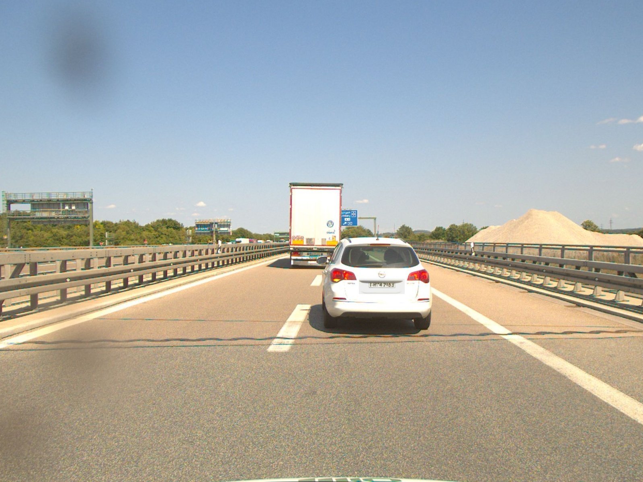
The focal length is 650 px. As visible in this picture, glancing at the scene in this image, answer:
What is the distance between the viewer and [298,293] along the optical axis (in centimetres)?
1735

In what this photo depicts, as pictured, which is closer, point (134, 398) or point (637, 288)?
point (134, 398)

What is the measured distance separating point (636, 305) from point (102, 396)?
37.7ft

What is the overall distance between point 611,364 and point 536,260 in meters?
14.0

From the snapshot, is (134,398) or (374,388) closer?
(134,398)

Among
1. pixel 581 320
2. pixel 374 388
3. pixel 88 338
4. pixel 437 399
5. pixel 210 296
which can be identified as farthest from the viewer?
pixel 210 296

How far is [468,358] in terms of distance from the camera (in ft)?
27.0

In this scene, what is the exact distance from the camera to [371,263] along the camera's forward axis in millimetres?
9477

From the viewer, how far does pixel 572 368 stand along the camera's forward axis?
770 cm

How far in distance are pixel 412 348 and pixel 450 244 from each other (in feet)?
117

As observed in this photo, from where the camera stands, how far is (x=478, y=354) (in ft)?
27.9

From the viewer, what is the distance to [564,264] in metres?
18.9

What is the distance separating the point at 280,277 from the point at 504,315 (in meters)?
12.6

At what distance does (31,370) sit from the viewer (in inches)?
290

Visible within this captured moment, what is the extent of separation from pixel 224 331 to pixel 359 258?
252cm

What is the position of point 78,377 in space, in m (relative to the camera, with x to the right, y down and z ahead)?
(-2.67, 1.42, 7.10)

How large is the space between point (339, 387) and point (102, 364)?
2.99 m

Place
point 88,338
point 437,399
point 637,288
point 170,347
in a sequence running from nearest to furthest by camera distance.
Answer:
point 437,399
point 170,347
point 88,338
point 637,288

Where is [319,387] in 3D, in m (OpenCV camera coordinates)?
(-0.03, 1.45, 6.73)

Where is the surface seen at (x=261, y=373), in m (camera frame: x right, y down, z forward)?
(-0.67, 1.41, 7.23)

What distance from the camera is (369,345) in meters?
9.22

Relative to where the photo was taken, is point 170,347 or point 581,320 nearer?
point 170,347

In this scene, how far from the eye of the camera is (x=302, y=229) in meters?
31.5
